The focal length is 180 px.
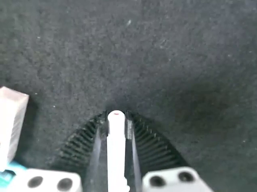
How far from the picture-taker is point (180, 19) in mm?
92

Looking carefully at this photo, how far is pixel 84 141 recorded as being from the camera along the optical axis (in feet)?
0.332

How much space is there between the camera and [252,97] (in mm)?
110

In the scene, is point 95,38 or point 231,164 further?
point 231,164

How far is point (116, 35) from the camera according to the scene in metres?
0.098

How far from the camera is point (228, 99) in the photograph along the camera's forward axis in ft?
0.368

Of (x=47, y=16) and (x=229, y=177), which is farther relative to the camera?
(x=229, y=177)

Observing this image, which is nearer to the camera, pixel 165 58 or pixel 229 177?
pixel 165 58

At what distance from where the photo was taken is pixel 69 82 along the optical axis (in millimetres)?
113

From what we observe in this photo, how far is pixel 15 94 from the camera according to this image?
117mm

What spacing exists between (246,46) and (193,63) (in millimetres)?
28

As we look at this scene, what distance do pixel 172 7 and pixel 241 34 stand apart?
1.53 inches

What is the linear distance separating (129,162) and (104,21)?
0.103 m

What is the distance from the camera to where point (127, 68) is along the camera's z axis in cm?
10.6

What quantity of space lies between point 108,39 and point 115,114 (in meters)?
0.048

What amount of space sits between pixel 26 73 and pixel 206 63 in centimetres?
10.5

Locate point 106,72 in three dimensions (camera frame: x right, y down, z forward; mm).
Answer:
(-12, -13, 108)

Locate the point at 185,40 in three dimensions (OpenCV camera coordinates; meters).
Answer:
(0.031, -0.029, 0.097)

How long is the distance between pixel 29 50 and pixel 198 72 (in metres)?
0.097

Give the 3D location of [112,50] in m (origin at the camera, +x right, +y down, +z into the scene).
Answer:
(-0.008, -0.025, 0.101)

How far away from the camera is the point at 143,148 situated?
0.098m
